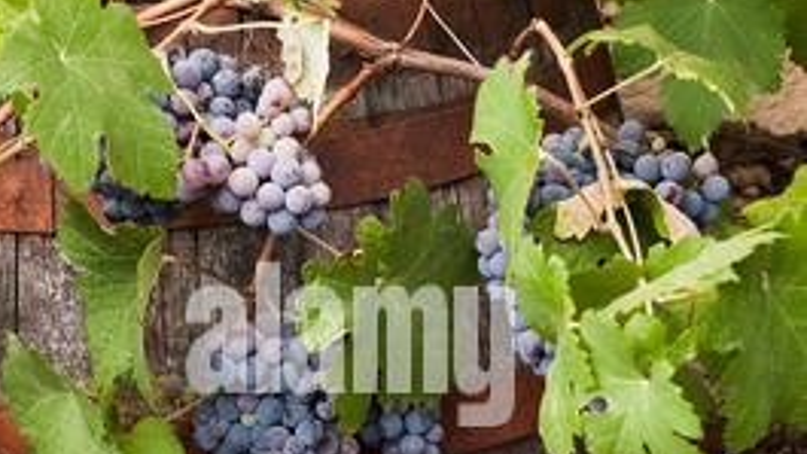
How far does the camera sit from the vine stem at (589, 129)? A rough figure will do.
1.15 metres or so.
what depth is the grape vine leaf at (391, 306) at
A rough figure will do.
That's 1.17 metres.
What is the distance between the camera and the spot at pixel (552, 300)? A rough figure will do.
Roughly 1.05 metres from the viewpoint.
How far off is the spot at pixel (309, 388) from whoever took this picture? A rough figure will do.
The spot at pixel (309, 388) sits about 1.18 metres away.
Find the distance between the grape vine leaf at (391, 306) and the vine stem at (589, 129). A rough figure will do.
0.13 metres
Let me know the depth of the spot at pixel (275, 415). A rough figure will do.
Looks like 1.19 metres.
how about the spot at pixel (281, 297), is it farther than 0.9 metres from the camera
Yes.
